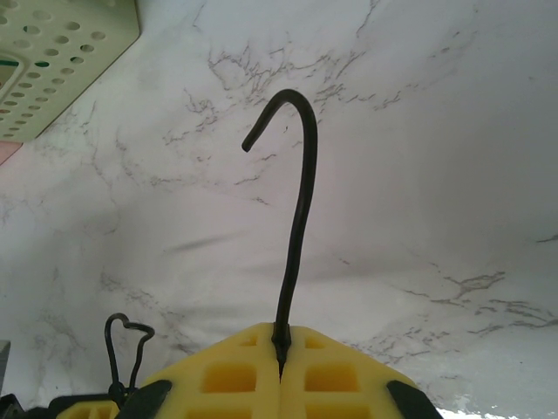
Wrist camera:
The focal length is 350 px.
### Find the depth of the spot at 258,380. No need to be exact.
I'd estimate 6 cm.

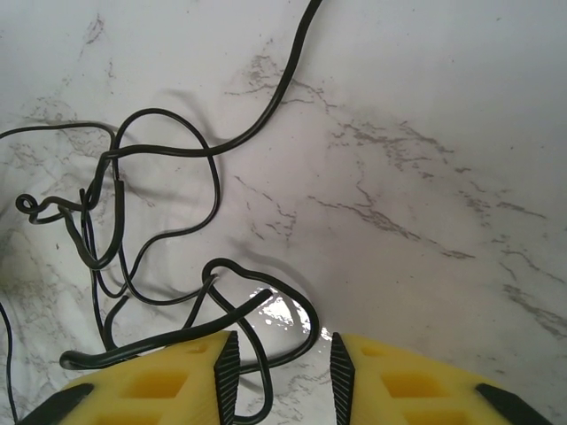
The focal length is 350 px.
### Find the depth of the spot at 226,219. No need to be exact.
I'd estimate 12 cm.

